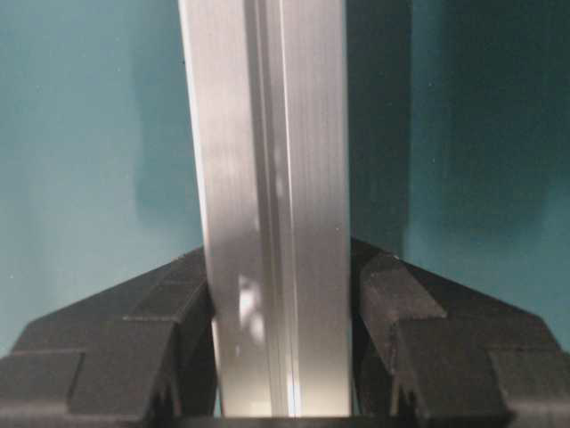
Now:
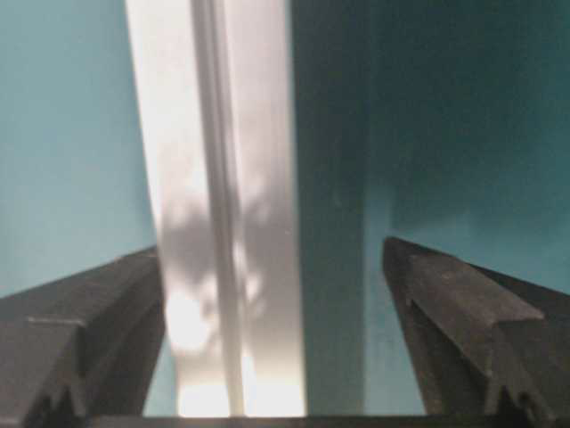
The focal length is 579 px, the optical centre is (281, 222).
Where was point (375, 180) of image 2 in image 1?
[423, 166]
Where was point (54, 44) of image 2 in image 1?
[74, 16]
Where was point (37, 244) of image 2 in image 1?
[58, 234]
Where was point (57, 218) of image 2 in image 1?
[78, 207]
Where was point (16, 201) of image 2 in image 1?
[34, 188]
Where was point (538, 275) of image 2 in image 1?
out of view
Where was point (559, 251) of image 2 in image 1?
out of view
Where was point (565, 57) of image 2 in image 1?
out of view
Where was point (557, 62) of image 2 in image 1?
out of view
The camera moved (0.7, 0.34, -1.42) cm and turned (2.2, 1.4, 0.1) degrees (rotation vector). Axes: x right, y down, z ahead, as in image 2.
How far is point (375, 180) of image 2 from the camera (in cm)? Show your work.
Same point in image 1: (423, 166)
Lens distortion: small
With the camera's turn undone = (423, 166) rotated by (-2.2, -1.4, -0.1) degrees = (408, 188)
Parallax in x = 408 - 375 = 33 px
Pixels from centre = 408 - 281 = 127 px
Depth = (focal length * move right - pixels from centre * move ahead) / parallax = (579 * 0.7 - 127 * (-1.42)) / 33 = (405.3 - (-180.34)) / 33 = 585.64 / 33 = 17.7 cm
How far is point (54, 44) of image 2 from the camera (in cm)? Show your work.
Same point in image 1: (74, 16)
Lens distortion: small
With the camera's turn undone = (74, 16) rotated by (-2.2, -1.4, -0.1) degrees = (60, 39)
Parallax in x = 60 - 54 = 6 px, too small to triangulate
Estimated depth ≈ 16.8 cm
